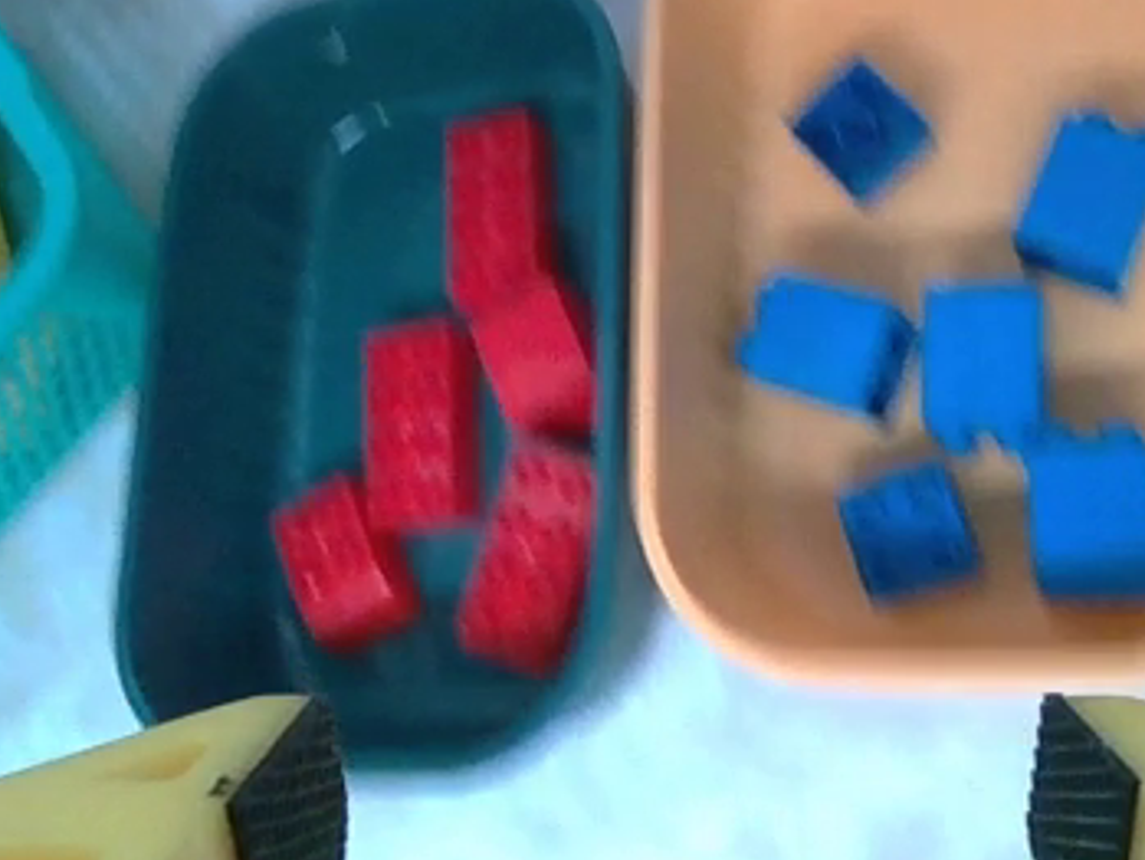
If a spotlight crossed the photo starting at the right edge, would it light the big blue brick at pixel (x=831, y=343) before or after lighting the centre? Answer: Before.
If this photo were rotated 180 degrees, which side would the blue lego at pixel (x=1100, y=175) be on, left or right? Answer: Left.
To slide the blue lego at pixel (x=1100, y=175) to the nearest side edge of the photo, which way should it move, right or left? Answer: Right.
